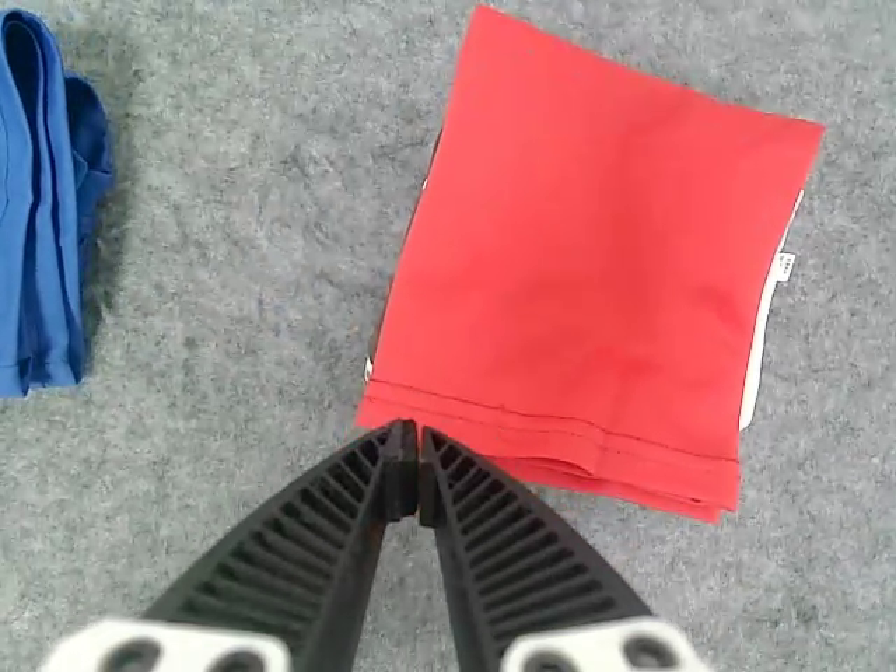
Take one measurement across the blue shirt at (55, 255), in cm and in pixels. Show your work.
True size ≈ 13.3 cm
Edges: (55, 385), (56, 46)
Size in the image = √((56 - 55)² + (385 - 46)²) = 339 px
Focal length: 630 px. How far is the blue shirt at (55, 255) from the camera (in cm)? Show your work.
Distance from the camera = focal length × true size / size in the image = 630 × 13.3 / 339 = 24.7 cm
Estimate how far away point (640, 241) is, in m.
0.253
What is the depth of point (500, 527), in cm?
10.2
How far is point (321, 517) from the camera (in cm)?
10.1
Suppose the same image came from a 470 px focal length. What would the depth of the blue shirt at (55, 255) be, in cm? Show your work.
Distance from the camera = focal length × true size / size in the image = 470 × 13.3 / 339 = 18.4 cm
